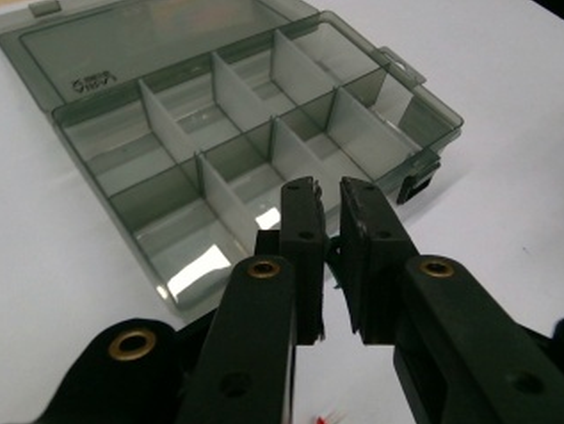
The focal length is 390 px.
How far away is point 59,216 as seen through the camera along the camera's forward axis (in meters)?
0.217

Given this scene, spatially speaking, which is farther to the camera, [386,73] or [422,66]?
[422,66]

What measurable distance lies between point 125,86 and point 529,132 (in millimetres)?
291

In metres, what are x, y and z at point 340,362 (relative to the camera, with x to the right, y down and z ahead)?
(0.029, 0.075, 0.190)

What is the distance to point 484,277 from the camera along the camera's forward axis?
223 millimetres

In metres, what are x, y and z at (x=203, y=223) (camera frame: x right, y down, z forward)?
(-0.044, 0.007, 0.222)

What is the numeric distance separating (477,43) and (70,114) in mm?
342

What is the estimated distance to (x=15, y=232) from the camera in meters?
0.210

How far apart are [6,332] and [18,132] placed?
0.125 metres

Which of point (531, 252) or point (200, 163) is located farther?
point (531, 252)

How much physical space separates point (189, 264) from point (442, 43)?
0.297 metres

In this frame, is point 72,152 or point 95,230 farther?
point 95,230

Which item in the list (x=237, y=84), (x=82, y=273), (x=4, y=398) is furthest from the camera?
(x=237, y=84)

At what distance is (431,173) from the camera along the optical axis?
0.227 m

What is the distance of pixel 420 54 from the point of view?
328mm

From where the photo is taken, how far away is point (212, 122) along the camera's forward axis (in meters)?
0.261

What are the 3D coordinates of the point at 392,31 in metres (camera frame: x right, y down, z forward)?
(0.100, -0.163, 0.342)

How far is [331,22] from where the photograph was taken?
275 millimetres

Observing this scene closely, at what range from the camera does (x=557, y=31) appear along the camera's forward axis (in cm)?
37.5

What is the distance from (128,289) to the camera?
0.654 ft

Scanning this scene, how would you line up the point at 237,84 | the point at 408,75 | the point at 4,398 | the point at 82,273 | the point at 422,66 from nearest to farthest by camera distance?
the point at 4,398, the point at 82,273, the point at 237,84, the point at 408,75, the point at 422,66

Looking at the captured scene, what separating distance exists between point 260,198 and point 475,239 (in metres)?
0.137

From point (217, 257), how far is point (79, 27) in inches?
8.11
